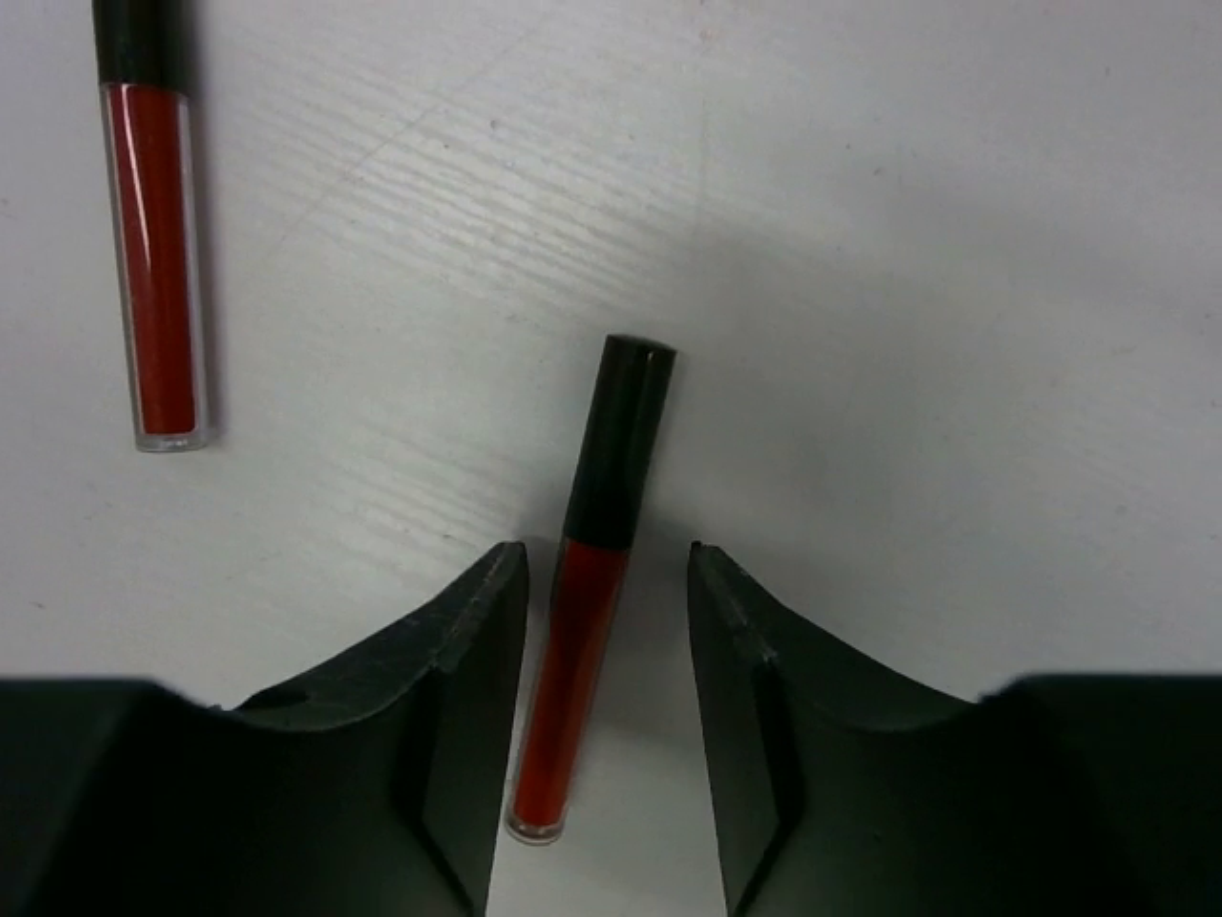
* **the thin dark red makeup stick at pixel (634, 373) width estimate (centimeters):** 1
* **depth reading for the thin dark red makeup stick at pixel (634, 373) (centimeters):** 13
